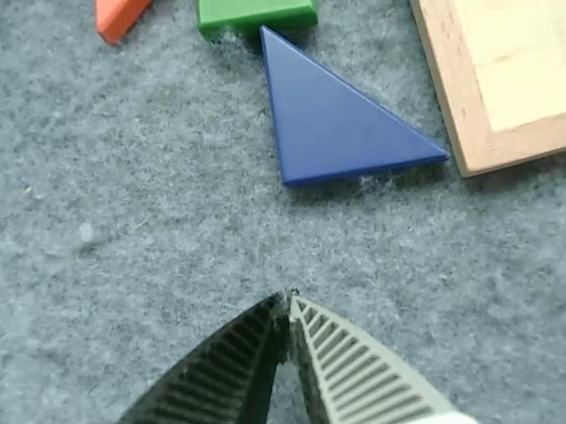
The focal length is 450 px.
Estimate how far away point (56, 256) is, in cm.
14.2
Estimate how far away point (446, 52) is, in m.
0.126
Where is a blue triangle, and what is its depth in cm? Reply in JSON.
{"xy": [332, 131], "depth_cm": 12.6}
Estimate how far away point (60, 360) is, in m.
0.140
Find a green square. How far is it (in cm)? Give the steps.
Pixel: (244, 15)
Edge pixels: (199, 18), (317, 18)
Apparent size = 317 - 199 = 118 px
True size ≈ 3.4 cm
Distance = focal length · true size / apparent size = 450 · 3.4 / 118 = 13.0 cm
